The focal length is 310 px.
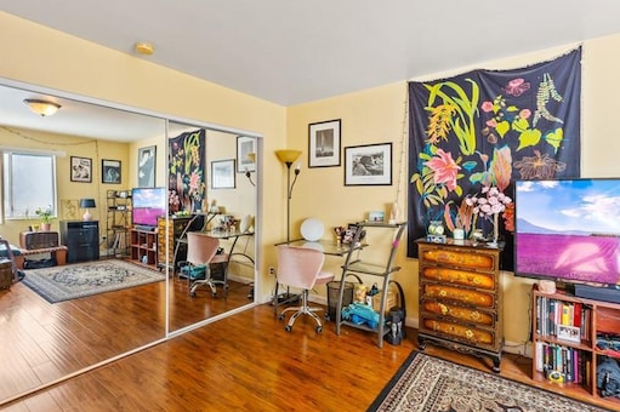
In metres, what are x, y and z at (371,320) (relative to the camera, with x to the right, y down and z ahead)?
(0.60, 1.13, 3.19)

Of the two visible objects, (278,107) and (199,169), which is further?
(278,107)

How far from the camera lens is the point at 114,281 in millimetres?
3252

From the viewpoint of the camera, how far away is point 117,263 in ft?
10.0

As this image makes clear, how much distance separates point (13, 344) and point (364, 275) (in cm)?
332

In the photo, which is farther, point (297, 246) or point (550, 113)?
point (297, 246)

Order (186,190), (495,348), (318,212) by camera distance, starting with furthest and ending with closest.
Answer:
(318,212)
(186,190)
(495,348)

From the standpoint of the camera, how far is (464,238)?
2.99 metres

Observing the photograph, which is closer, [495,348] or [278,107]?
[495,348]

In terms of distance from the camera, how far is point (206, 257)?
356cm

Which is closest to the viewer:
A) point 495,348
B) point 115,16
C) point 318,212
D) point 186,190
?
point 115,16

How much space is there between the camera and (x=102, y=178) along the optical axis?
2731mm

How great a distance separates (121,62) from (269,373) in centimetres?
281

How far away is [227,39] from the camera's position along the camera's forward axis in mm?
2326

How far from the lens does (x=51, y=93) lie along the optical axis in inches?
83.1

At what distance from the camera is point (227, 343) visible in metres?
2.92

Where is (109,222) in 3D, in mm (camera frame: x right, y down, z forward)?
(-1906, 151, 2851)

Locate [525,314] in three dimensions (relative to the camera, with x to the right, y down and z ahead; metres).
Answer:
(1.84, 0.92, 2.84)

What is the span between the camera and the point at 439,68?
3.02 meters

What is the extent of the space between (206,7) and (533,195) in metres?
2.75

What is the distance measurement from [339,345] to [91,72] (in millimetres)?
3136

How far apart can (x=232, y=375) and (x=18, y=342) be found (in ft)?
6.09

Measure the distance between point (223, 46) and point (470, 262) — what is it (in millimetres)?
2708
